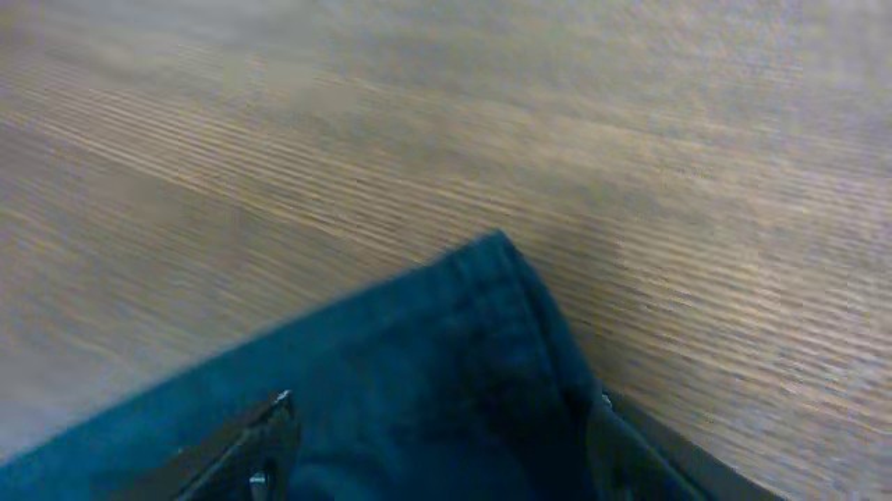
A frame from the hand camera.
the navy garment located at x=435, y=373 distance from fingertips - 3.2 centimetres
